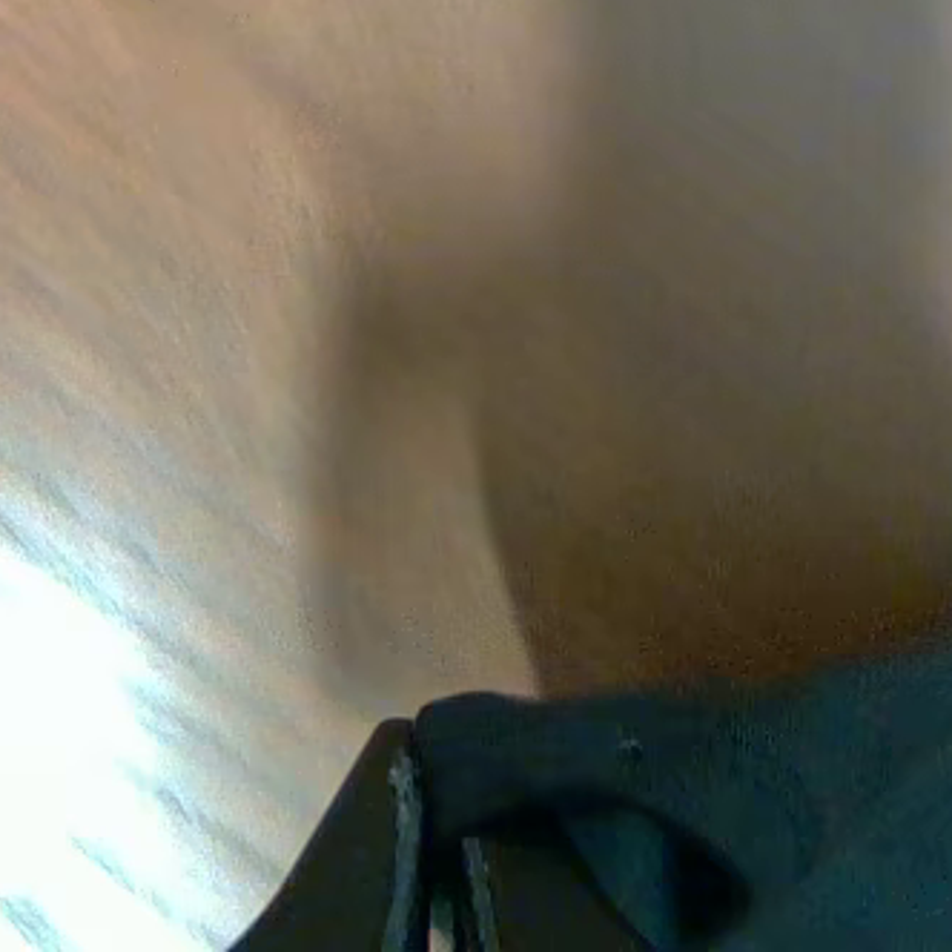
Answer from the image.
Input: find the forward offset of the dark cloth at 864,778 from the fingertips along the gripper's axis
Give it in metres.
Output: 0.049 m
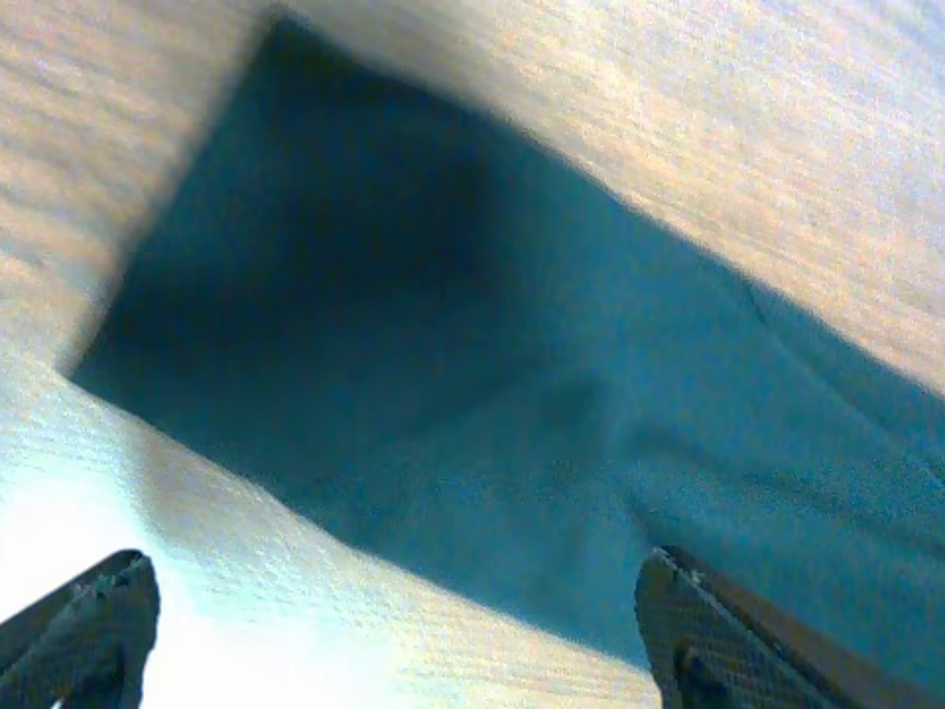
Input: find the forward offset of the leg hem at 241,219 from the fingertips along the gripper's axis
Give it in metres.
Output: 0.111 m
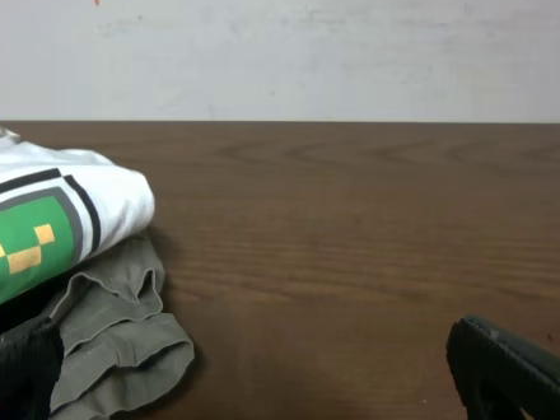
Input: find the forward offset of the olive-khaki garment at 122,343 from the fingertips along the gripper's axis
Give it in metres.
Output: 0.093 m
